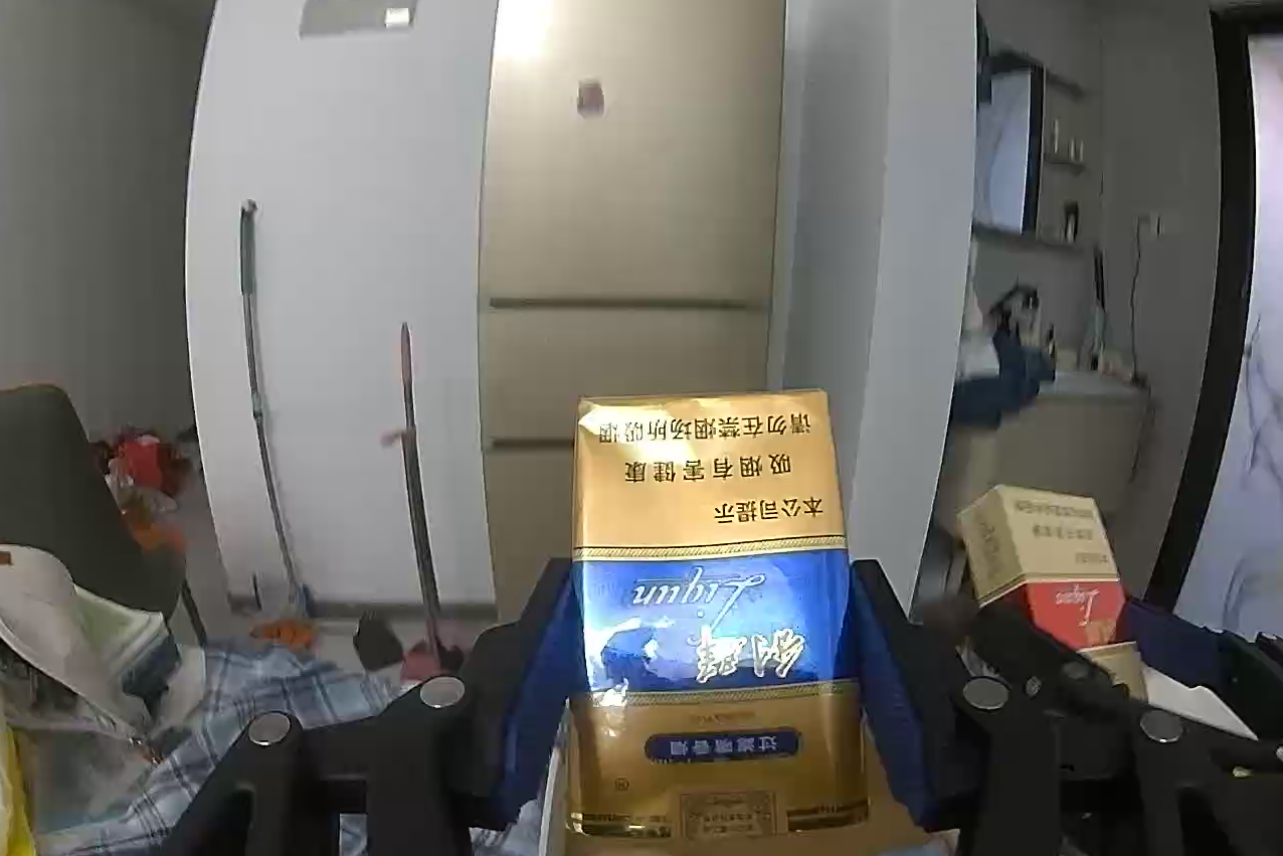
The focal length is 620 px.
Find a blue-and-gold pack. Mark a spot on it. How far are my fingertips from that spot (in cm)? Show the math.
Where the fingertips would meet: at (712, 574), depth ~ 13.1 cm
Blue-and-gold pack: at (716, 712), depth ~ 10.0 cm
Forward = object depth - fingertip depth = 10.0 - 13.1 = -3.1 cm
Right of the fingertips ~ 0.1 cm
Down from the fingertips ~ 1.8 cm
Straight-line distance = sqrt(forward**2 + right**2 + down**2) = sqrt((-3.1)**2 + 0.1**2 + 1.8**2) = 3.6 cm
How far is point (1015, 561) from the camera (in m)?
0.16
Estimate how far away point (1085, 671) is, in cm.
11.7
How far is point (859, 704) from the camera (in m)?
0.10
